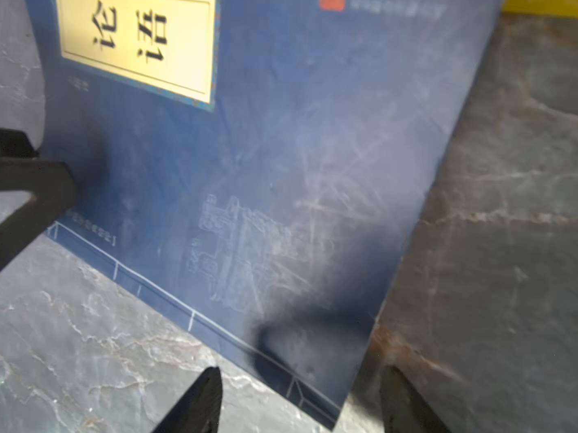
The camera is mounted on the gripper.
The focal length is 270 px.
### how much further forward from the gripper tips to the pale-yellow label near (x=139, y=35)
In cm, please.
6.0

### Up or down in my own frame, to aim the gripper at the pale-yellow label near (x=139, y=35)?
up

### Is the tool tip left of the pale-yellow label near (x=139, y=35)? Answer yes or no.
No.

